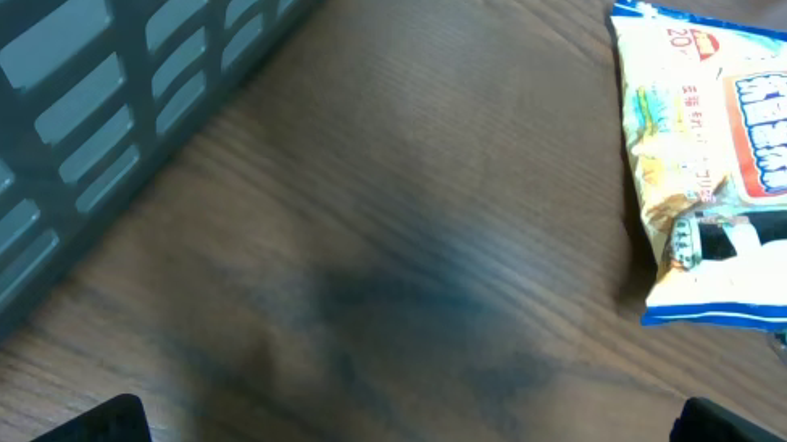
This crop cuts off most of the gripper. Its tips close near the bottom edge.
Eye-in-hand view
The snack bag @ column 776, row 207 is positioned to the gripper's right.
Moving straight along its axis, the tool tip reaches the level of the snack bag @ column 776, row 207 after 5.6 in.
